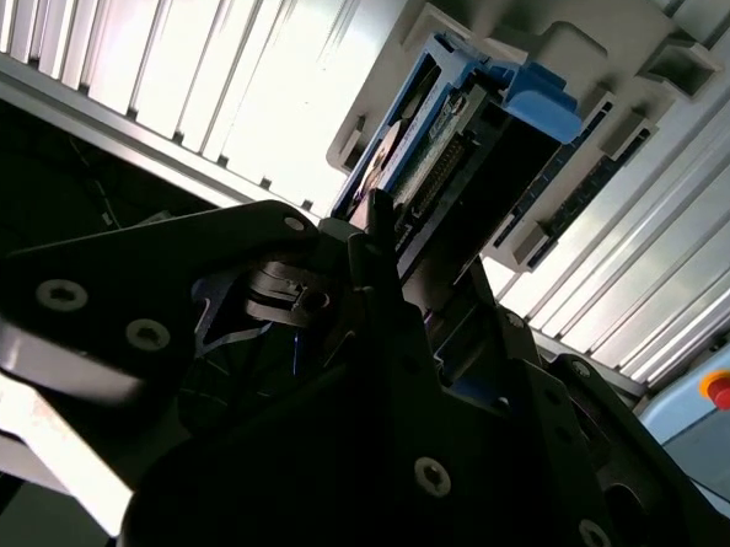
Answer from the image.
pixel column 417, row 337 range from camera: 3.7 in
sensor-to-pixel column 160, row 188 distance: 50.9 in
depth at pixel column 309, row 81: 14.9 in
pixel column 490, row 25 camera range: 13.6 in
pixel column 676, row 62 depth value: 13.1 in
